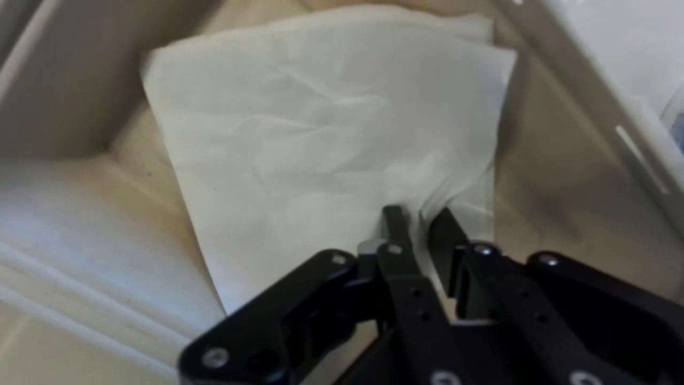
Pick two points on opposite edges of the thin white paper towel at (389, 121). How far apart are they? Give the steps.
Physical span ≈ 12.8 cm
Edge pixels: (180, 184), (506, 86)
Apparent span = sqrt((506 - 180)^2 + (184 - 86)^2) = 340 px
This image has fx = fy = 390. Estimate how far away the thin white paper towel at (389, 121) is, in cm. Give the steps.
Distance = focal length * physical span / apparent span = 390 * 12.8 / 340 = 14.7 cm
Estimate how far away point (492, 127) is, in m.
0.147
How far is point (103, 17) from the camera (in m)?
0.125
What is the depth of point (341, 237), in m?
0.166
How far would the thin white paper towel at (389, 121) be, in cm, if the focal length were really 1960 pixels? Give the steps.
Distance = focal length * physical span / apparent span = 1960 * 12.8 / 340 = 73.8 cm
